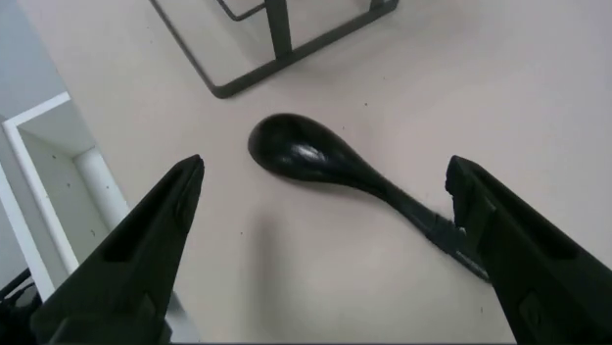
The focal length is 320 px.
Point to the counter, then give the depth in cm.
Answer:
(286, 290), 17 centimeters
